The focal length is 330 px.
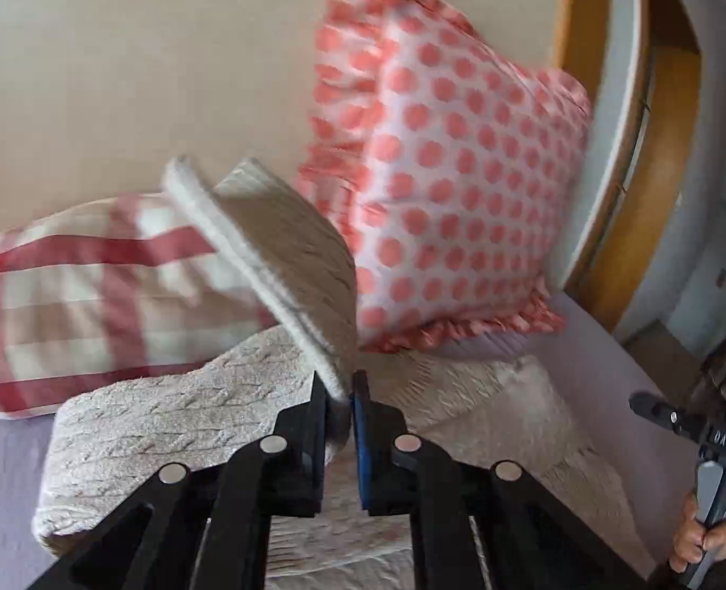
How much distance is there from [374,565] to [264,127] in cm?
41.3

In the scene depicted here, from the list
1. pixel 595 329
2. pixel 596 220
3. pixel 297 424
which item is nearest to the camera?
pixel 297 424

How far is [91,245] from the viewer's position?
186mm

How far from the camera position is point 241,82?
28.0 centimetres

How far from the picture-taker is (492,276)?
1.291ft

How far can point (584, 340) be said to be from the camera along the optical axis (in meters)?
0.447

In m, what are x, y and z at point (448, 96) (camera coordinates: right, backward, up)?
(0.085, -0.266, 0.190)

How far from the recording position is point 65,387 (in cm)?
17.5

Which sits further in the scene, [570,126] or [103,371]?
[570,126]

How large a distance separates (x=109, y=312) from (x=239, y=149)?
8.91 inches

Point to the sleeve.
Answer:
(281, 252)

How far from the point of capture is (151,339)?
213 millimetres

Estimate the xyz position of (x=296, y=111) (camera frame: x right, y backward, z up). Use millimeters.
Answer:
(-69, -314, 202)

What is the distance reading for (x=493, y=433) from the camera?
0.909 ft

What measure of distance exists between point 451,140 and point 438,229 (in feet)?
0.303

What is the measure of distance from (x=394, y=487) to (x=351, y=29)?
0.377 metres

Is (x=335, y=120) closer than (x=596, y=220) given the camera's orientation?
Yes

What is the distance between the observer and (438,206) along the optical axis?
0.312 meters
